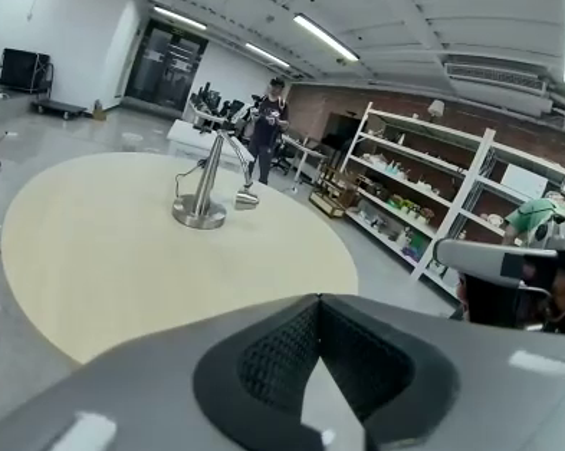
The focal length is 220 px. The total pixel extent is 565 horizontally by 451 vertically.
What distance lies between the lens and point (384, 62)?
9.902 feet

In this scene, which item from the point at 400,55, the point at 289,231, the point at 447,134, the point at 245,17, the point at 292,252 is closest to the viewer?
the point at 292,252

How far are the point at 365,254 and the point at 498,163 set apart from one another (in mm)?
2263

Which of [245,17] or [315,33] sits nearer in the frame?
[315,33]

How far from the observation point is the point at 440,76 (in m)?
2.45

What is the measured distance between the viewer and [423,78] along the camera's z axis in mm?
2782

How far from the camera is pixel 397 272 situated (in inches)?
96.43

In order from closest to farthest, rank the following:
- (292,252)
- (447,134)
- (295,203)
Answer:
(292,252) → (295,203) → (447,134)

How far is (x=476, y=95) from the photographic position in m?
1.91

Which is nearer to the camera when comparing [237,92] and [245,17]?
[245,17]

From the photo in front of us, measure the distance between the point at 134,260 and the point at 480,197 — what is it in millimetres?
3481

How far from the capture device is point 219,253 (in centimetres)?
51.6

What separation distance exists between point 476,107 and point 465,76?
729 millimetres

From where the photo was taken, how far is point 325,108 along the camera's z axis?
5025 mm

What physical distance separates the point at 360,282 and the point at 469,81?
290.1cm

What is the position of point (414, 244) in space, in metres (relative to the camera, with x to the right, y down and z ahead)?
(1.930, 0.340, 2.846)

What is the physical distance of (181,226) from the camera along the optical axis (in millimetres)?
552

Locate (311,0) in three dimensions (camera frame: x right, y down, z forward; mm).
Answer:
(286, -3180, 2078)

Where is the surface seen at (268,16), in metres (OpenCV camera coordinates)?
(-0.429, -3.893, 2.983)

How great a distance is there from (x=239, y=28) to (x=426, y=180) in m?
5.36

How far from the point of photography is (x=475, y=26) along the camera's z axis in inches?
43.46

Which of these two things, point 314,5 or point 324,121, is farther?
point 324,121

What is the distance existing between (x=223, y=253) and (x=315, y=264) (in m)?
0.25
